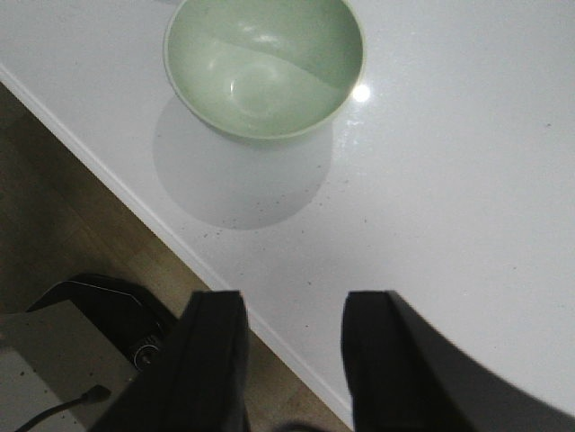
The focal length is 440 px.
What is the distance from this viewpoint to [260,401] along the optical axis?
1.03m

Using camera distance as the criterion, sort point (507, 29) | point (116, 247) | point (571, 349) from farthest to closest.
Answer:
point (116, 247), point (507, 29), point (571, 349)

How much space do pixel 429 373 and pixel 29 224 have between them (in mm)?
1269

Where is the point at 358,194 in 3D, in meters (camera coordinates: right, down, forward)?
(0.056, -0.008, 0.333)

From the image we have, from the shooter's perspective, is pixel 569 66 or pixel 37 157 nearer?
pixel 569 66

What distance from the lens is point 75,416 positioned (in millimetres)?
600

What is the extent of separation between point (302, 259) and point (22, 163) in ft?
3.74

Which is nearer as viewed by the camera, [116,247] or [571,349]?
[571,349]

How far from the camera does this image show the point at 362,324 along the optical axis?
0.314 feet

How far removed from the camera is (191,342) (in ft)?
0.29

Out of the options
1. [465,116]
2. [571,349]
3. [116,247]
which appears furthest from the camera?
[116,247]

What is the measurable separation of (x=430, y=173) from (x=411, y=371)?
27.9 cm

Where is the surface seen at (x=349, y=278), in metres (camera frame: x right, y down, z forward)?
(0.046, 0.052, 0.315)

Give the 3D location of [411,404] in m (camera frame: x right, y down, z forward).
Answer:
(0.021, 0.033, 0.075)

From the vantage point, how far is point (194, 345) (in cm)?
8.8

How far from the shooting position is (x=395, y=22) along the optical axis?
38.0cm

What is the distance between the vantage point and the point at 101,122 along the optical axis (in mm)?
342

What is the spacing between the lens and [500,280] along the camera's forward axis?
0.32m

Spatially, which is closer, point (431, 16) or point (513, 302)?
point (513, 302)

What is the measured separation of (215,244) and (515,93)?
27.0cm

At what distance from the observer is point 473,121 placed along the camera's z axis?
0.35m

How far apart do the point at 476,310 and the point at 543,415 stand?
26.7cm

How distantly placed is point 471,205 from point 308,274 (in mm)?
134
